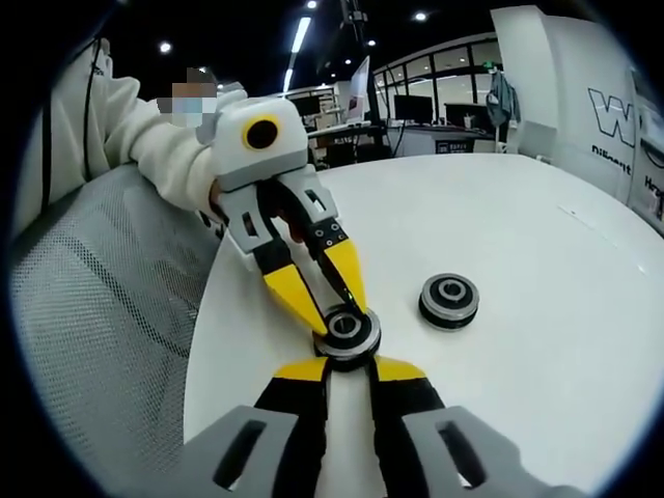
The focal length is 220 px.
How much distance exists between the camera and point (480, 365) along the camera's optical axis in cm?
10.3

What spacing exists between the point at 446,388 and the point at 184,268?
289 millimetres

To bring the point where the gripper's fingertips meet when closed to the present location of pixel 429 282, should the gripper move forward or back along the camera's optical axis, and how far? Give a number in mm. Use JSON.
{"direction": "forward", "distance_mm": 22}

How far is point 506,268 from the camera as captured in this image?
0.166 metres

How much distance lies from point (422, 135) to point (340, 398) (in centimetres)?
226.5

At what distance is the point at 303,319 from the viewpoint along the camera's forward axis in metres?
0.123

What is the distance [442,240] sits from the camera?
8.64 inches

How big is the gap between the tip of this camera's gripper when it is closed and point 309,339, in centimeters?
3.3

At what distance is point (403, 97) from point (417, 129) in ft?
2.140

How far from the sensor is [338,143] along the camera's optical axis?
3.391 m

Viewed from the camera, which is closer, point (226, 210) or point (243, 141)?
point (243, 141)

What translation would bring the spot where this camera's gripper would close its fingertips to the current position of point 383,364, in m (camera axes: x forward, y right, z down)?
(-0.023, 0.017, -0.005)

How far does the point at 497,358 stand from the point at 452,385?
0.121 feet

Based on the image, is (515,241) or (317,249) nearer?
(317,249)

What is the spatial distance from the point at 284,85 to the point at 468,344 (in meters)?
5.907

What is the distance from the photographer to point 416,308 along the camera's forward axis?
0.152 metres

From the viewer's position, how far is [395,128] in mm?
2123

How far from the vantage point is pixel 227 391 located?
0.364ft

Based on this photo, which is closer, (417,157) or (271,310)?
(271,310)

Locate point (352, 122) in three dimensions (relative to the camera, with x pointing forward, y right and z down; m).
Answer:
(0.624, 0.032, -0.429)

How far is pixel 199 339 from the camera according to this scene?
5.89 inches

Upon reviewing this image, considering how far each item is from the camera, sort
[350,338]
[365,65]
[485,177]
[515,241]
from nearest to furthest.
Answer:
[350,338] → [515,241] → [485,177] → [365,65]

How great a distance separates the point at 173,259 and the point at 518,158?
110.1 cm

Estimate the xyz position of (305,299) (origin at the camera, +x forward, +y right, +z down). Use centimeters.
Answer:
(12.4, -2.1, 2.6)

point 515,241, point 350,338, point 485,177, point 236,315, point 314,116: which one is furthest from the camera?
point 314,116

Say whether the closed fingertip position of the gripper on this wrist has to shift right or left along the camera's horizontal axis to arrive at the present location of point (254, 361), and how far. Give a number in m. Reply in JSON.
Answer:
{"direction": "left", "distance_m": 0.065}

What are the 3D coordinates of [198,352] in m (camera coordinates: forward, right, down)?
(0.138, -0.117, 0.080)
